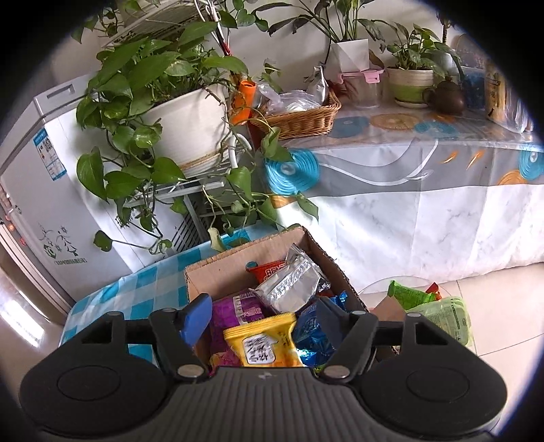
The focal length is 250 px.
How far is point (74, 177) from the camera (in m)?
0.393
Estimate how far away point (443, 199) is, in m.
0.430
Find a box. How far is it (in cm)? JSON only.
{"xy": [221, 275], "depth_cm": 37.3}
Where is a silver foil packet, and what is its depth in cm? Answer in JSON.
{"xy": [288, 290], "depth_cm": 30.9}
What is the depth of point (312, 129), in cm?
48.2
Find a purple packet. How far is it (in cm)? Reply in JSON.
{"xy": [242, 309], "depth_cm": 31.4}
